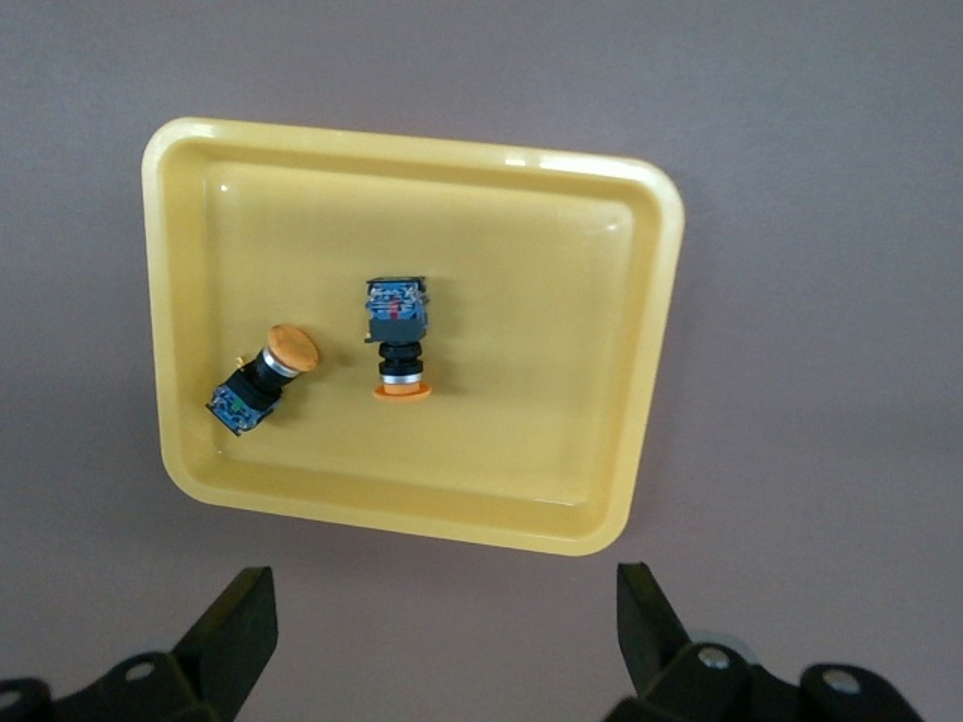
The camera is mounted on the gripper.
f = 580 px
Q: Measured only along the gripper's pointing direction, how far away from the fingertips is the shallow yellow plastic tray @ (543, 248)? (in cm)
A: 22.4cm.
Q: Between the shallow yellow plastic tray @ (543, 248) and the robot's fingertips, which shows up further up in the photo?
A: The shallow yellow plastic tray @ (543, 248).
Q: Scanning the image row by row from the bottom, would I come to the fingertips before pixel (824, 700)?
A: No.
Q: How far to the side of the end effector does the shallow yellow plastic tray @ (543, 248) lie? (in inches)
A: Right: 2.0in.
